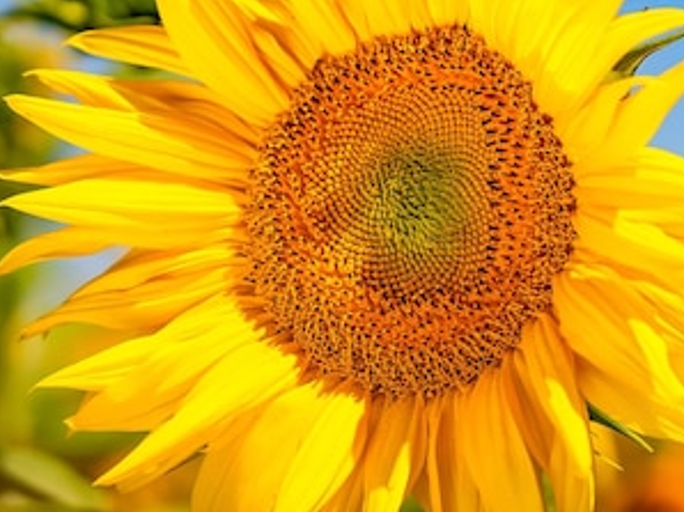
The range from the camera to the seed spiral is 62 cm.
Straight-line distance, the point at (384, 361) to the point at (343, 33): 8 cm.
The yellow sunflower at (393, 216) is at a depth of 62 cm.
